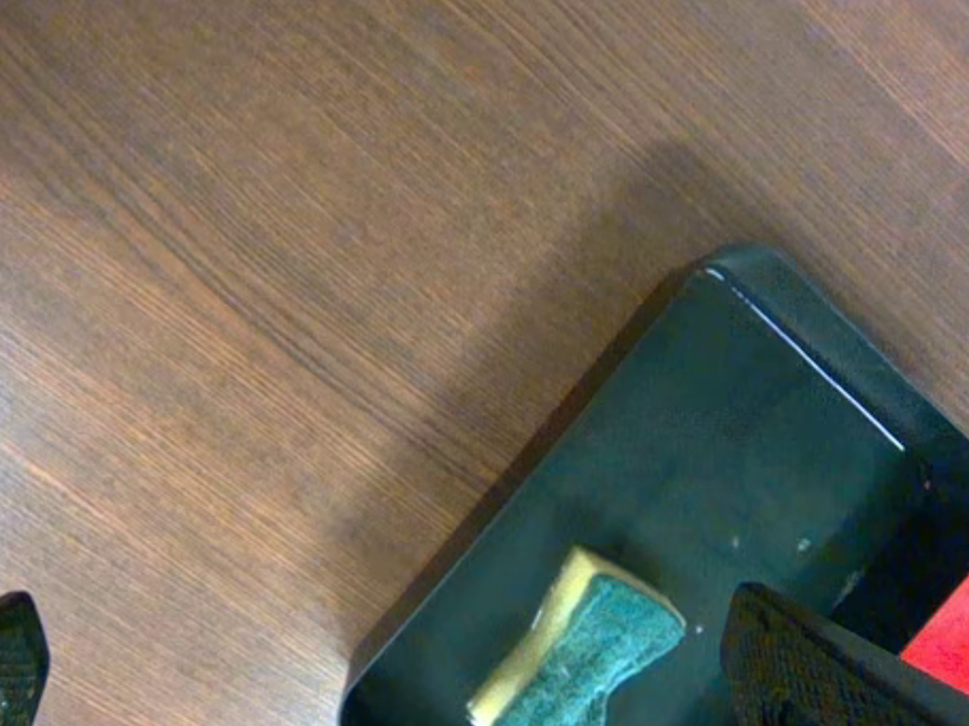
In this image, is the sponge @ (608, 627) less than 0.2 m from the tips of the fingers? no
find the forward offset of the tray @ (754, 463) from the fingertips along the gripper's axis Estimated 0.207 m.
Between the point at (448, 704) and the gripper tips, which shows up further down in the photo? The point at (448, 704) is further down in the photo.
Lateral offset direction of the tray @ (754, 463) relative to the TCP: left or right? Right, no doubt.
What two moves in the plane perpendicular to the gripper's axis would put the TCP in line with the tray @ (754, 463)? It's 0.174 m to the right and 0.107 m down.
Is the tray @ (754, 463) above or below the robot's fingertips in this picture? In the picture, the tray @ (754, 463) is above the robot's fingertips.
